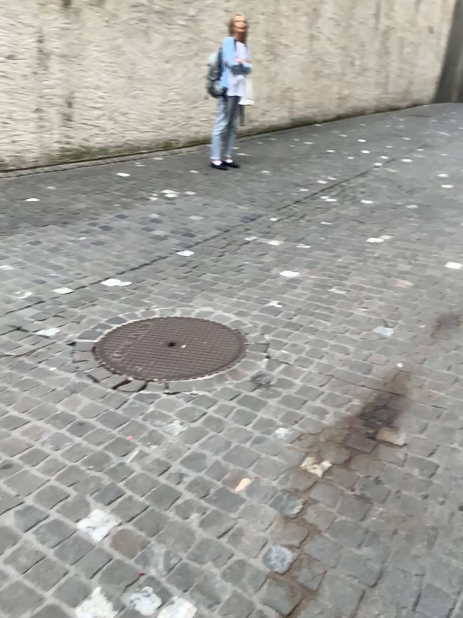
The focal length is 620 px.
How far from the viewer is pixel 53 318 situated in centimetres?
327

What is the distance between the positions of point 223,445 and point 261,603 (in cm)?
70

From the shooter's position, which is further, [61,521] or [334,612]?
[61,521]

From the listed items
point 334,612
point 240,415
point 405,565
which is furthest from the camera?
point 240,415

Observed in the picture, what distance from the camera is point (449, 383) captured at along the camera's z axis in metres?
2.73

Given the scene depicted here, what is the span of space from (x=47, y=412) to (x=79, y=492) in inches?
20.4

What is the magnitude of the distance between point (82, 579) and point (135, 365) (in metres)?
1.24

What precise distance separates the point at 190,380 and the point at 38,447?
0.75 metres

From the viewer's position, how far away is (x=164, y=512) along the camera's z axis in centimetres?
194

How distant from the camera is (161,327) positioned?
3190 mm

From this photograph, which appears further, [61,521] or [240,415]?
[240,415]

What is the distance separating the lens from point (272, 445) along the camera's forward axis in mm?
2299

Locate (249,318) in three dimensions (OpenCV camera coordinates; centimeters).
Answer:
(10, 5, 335)

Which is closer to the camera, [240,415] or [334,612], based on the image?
[334,612]

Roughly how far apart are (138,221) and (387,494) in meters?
3.43

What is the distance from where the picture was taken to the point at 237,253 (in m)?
4.39

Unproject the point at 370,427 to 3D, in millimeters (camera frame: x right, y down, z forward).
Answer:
(540, 461, 2416)

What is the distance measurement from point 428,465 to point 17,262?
2861 mm

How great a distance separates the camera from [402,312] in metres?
3.45

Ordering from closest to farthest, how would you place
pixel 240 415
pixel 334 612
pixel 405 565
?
pixel 334 612, pixel 405 565, pixel 240 415

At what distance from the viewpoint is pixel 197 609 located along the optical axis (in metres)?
1.62

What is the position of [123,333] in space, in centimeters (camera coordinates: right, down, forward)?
(-54, 12, 310)

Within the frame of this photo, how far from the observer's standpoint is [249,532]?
1.89m
